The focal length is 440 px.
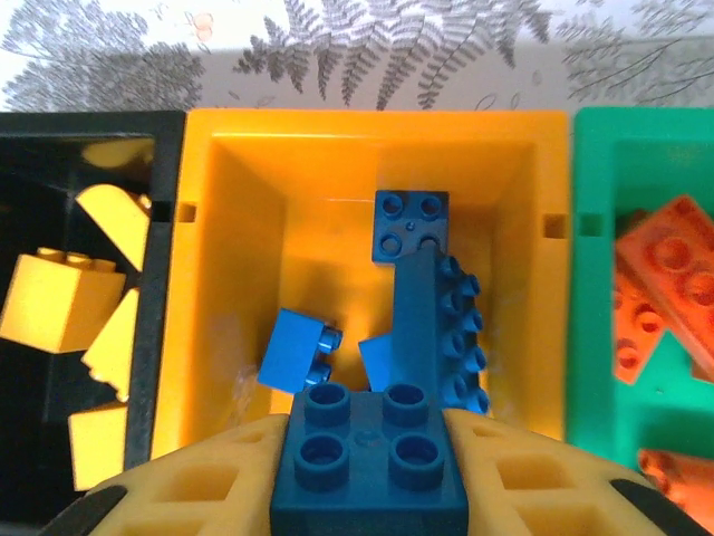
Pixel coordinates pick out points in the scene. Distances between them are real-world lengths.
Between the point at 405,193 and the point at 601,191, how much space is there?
3.18 inches

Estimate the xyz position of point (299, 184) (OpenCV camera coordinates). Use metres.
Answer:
(-0.026, -0.035, 0.186)

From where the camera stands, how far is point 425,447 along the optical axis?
74 millimetres

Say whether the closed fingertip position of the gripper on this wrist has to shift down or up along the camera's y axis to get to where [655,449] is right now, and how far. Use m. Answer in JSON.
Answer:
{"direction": "down", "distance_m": 0.041}

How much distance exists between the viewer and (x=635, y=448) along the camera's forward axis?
18.3 cm

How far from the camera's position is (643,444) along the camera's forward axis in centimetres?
18.2

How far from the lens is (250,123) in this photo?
0.454 feet

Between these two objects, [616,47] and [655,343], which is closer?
[655,343]

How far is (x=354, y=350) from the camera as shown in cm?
20.2

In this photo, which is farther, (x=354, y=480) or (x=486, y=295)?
(x=486, y=295)

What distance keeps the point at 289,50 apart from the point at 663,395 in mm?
239

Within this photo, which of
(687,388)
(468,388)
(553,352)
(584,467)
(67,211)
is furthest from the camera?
(67,211)

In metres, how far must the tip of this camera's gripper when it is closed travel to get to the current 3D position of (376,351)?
0.075

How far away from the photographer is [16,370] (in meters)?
0.207

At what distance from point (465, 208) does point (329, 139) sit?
0.271 feet

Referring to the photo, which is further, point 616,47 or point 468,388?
point 616,47

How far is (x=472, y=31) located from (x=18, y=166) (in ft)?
0.708

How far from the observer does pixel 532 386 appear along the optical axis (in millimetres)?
121

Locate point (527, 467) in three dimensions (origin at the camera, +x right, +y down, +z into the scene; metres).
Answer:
(0.027, 0.033, 0.071)

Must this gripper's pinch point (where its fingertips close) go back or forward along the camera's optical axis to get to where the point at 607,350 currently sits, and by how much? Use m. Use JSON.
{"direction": "forward", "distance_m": 0.024}

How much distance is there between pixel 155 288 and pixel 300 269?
0.262 feet

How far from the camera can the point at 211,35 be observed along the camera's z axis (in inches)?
9.11

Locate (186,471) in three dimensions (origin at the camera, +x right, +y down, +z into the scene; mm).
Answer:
(-28, 33, 70)

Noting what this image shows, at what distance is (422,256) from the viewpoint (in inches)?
6.73

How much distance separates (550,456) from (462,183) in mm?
118

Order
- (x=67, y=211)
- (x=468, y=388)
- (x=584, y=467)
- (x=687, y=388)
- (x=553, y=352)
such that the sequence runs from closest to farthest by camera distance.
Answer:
(x=584, y=467)
(x=553, y=352)
(x=468, y=388)
(x=687, y=388)
(x=67, y=211)

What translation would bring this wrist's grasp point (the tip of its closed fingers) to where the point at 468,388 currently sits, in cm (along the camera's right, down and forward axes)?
(3.7, 0.7, 6.1)
